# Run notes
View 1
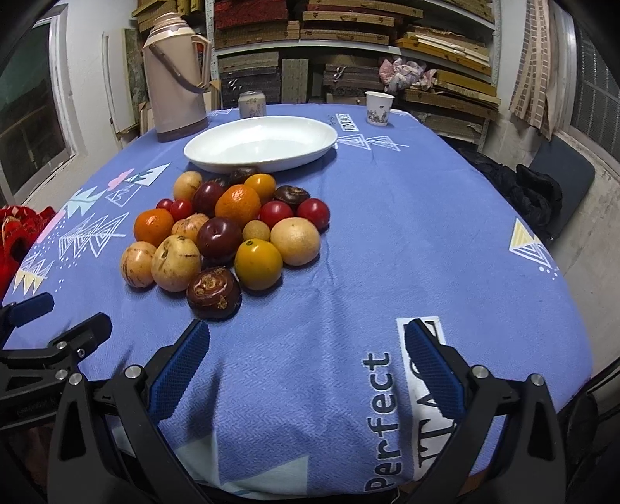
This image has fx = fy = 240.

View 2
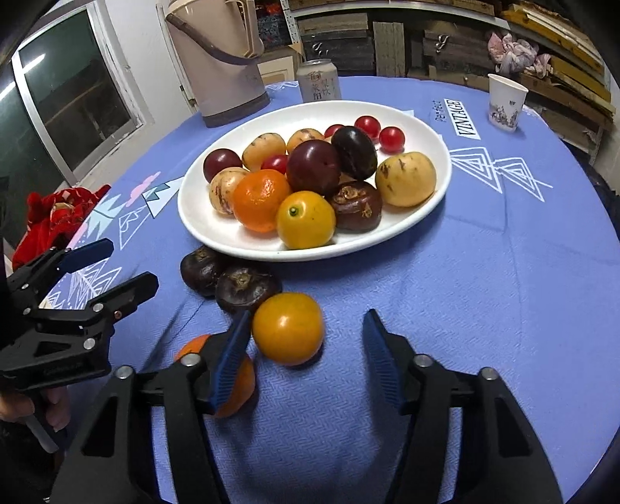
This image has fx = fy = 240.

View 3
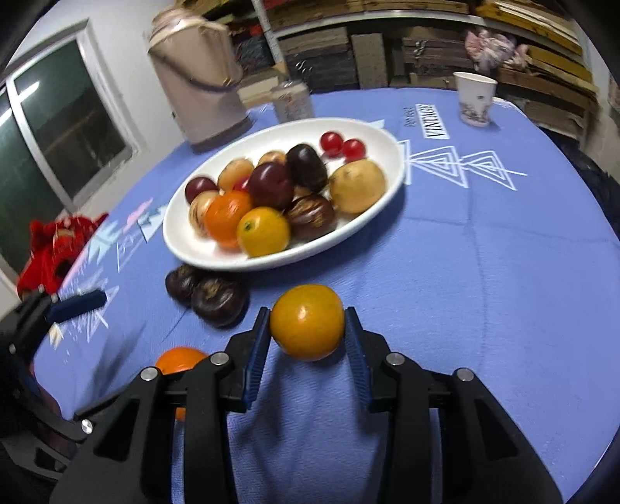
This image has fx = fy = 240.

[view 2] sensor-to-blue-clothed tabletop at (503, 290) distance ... 12 cm
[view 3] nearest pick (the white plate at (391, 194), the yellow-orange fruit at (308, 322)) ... The yellow-orange fruit
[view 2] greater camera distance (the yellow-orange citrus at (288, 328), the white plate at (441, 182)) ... The white plate
